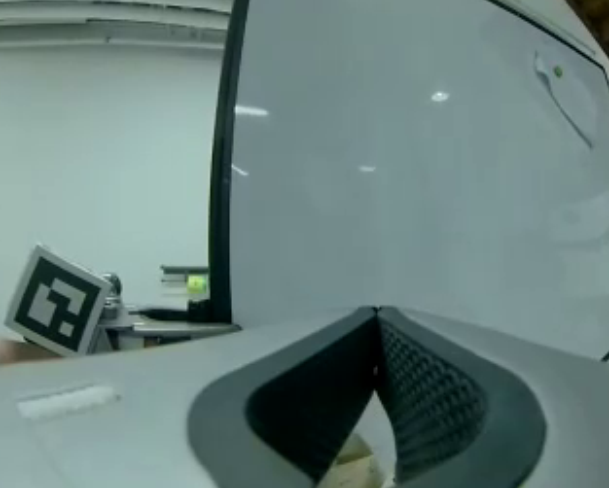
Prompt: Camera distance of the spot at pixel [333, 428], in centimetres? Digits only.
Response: 9.9

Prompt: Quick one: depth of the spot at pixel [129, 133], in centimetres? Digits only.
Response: 184.3

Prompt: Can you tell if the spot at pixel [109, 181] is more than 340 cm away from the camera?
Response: No

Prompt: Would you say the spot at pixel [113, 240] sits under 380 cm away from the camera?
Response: Yes

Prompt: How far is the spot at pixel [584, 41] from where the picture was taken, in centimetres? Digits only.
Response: 128.0

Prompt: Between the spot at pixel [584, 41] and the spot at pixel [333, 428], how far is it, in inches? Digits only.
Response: 116.8

